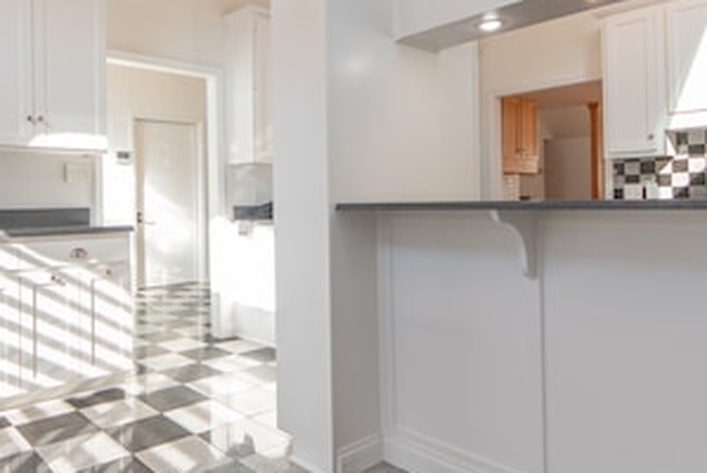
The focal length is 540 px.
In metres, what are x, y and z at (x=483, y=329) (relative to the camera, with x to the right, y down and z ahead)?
(0.39, 0.30, 1.96)

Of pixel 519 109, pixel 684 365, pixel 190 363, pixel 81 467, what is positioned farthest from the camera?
pixel 519 109

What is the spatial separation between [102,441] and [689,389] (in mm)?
2015

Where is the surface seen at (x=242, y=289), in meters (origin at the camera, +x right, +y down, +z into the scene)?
(-0.86, 0.38, 3.90)

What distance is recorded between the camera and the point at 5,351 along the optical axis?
7.53 feet

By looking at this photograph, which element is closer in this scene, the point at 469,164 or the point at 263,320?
the point at 469,164

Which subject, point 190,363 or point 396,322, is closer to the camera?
point 396,322

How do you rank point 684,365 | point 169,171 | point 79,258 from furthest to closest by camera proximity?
point 169,171, point 79,258, point 684,365

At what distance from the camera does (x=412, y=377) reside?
7.05ft

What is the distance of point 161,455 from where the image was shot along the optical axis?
81.7 inches

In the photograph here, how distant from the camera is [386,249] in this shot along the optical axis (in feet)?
7.10

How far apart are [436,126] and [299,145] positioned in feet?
2.14

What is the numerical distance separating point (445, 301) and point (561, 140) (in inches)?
203

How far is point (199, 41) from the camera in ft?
12.4

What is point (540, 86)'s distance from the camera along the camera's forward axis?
12.5 ft

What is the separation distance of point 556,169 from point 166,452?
225 inches

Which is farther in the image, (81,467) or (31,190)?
(31,190)

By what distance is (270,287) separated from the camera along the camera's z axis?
3736 millimetres

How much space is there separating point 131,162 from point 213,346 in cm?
270

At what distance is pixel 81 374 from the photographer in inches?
103

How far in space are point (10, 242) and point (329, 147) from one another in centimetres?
163

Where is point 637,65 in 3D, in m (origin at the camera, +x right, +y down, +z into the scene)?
(1.57, -1.02, 3.49)

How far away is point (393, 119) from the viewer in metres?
2.15
